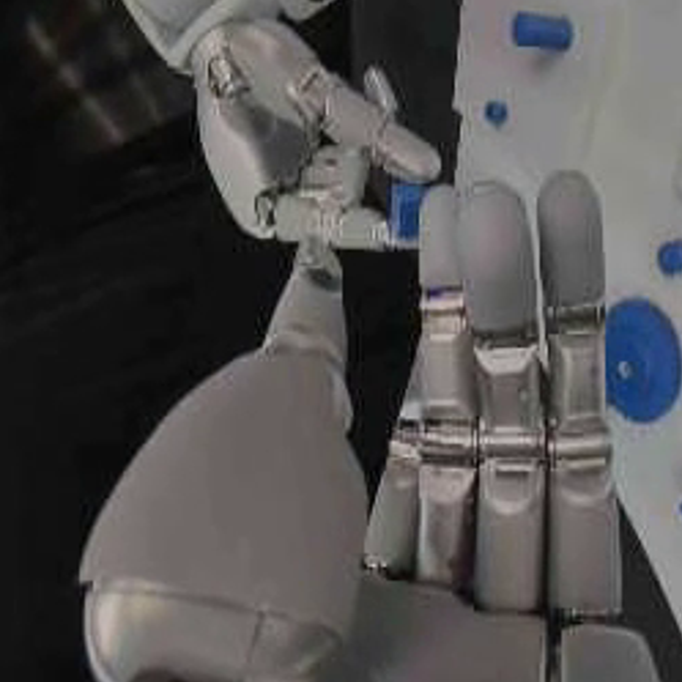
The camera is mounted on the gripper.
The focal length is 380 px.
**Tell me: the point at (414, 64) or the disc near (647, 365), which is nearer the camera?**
the disc near (647, 365)

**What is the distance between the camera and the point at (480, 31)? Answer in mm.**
approximately 239 mm

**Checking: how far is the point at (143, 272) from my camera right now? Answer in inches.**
approximately 46.9 in

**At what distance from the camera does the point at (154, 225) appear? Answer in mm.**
approximately 1369 mm

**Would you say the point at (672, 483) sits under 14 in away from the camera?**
yes

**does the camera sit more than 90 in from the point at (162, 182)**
no

